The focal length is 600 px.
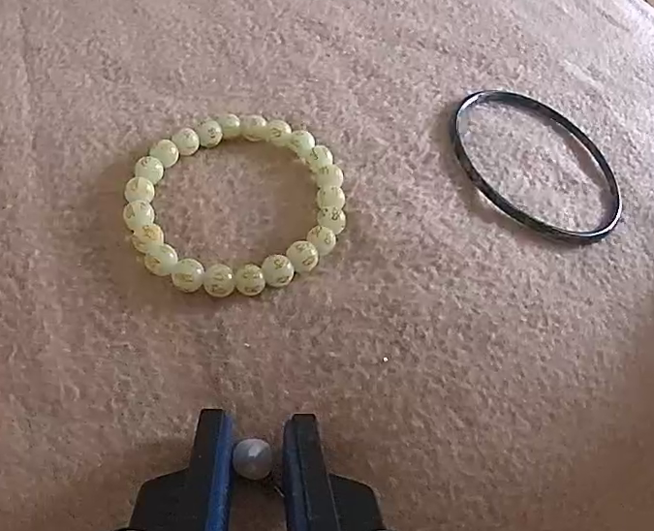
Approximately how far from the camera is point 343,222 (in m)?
0.158

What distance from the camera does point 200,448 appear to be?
10.3cm

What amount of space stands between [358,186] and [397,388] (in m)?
0.062

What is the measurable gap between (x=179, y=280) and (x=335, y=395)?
0.045m

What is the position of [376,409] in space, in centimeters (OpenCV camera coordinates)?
(1.2, 3.2, 13.2)

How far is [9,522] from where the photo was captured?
98 millimetres

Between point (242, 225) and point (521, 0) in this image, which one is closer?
point (242, 225)

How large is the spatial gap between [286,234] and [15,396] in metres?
0.079

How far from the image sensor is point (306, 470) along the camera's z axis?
0.326ft

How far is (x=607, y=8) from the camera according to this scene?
0.319 m

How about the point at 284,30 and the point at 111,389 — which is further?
the point at 284,30

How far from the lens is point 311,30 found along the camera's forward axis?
0.218 m

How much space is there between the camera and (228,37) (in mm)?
204

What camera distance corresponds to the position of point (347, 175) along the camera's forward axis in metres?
0.173

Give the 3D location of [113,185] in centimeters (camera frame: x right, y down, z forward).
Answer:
(-5.7, -2.2, 15.2)

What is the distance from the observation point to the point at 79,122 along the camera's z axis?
6.42 inches

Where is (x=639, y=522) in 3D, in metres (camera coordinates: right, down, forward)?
(0.084, 0.065, 0.130)

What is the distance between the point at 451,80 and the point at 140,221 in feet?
0.443

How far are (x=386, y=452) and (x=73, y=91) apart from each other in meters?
0.140

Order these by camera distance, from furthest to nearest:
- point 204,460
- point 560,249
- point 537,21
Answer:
point 537,21 > point 560,249 > point 204,460

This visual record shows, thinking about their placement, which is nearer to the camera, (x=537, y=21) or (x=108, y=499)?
(x=108, y=499)

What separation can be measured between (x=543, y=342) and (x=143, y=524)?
0.376 ft

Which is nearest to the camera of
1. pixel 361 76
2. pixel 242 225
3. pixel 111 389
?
pixel 111 389
